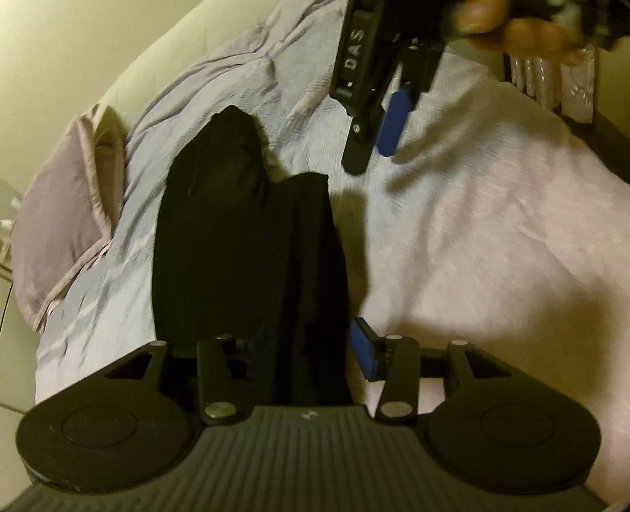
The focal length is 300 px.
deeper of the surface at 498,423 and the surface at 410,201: The surface at 410,201.
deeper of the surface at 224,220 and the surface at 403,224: The surface at 224,220.
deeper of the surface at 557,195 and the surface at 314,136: The surface at 314,136.
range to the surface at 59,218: 58.1 centimeters.
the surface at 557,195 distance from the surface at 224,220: 31.9 centimeters.
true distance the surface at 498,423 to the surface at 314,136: 33.5 centimeters.
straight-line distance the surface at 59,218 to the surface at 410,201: 85.3 centimeters.
